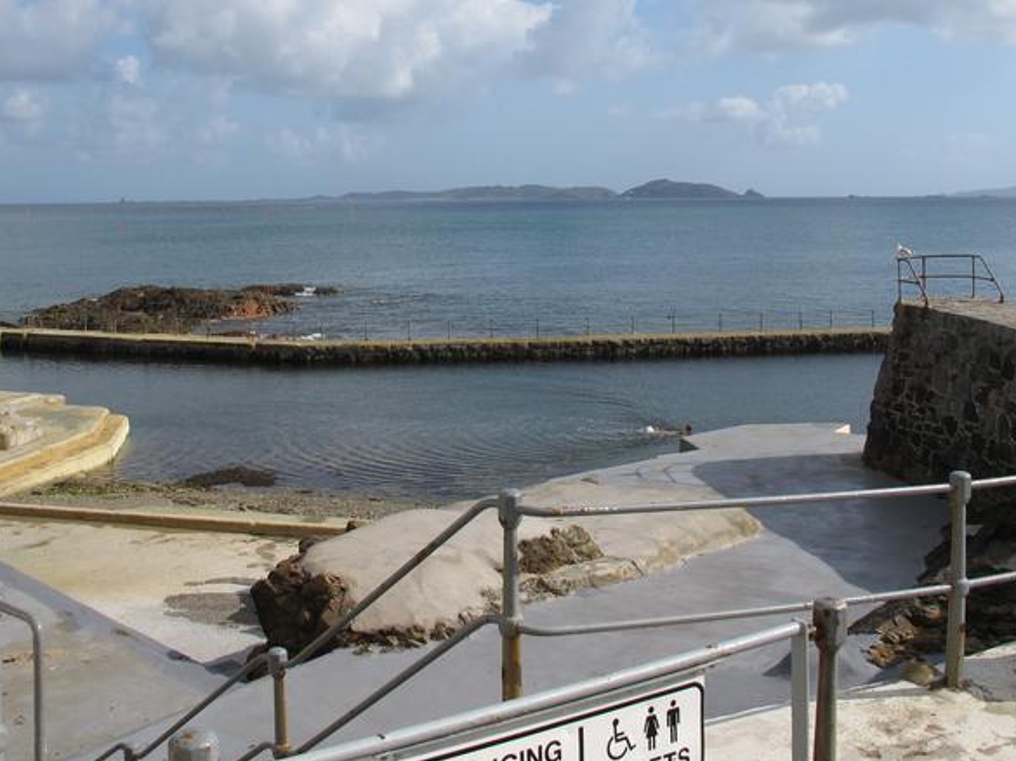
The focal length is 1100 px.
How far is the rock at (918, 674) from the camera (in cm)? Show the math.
Edge pixels: (899, 670), (942, 678)
Actual span ≈ 19.8 cm
Span in pixels = √((942 - 899)² + (678 - 670)²) = 44 px
Distance = focal length · actual span / span in pixels = 1100 · 19.8 / 44 = 495.0 cm
